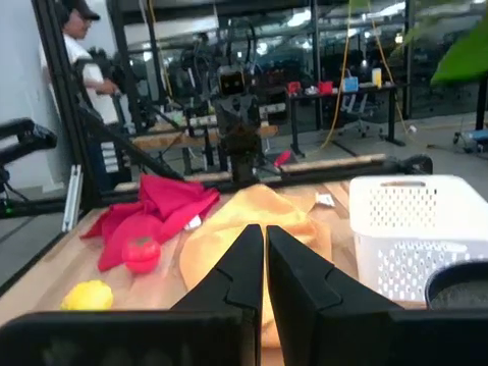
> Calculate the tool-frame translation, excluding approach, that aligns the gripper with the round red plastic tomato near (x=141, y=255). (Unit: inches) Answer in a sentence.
The alignment correction needed for the round red plastic tomato near (x=141, y=255) in the tool frame is 5.8 inches left and 8.0 inches down.
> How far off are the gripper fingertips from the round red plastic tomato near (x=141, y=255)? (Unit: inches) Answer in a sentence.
The distance from the fingertips to the round red plastic tomato near (x=141, y=255) is 15.5 inches.
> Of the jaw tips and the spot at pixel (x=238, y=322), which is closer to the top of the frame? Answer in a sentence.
The jaw tips are closer to the top edge than the spot at pixel (x=238, y=322).
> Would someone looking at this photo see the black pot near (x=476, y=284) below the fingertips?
Yes.
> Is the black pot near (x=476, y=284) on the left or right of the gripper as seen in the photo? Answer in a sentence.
Relative to the end effector, the black pot near (x=476, y=284) falls on the right.
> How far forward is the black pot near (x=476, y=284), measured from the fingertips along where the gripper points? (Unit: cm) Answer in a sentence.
The forward offset of the black pot near (x=476, y=284) from the gripper's fingertips along the approach axis is 11.0 centimetres.
